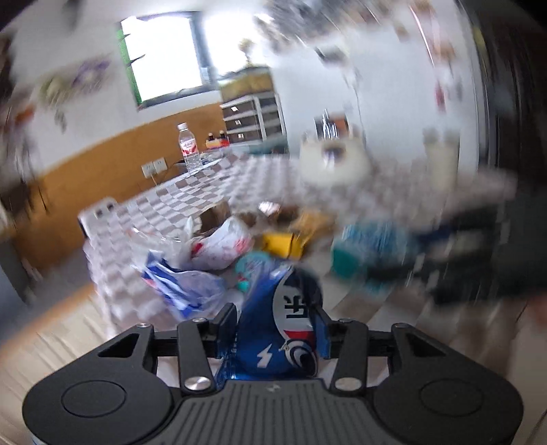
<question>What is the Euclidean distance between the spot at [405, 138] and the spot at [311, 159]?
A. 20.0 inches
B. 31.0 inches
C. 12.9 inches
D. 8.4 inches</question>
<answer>B</answer>
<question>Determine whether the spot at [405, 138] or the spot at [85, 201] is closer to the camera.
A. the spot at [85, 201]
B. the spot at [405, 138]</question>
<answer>B</answer>
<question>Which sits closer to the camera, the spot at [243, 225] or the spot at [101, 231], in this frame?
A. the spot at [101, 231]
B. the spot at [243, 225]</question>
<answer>B</answer>
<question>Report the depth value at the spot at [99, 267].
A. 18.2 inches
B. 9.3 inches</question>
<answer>A</answer>
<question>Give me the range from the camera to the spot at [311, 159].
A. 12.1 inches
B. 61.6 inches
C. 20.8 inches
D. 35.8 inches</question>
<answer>C</answer>
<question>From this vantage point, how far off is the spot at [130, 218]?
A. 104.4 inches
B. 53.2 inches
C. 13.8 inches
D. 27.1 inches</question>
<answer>D</answer>
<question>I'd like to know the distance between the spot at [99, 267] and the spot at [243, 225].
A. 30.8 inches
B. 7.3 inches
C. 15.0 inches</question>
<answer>C</answer>
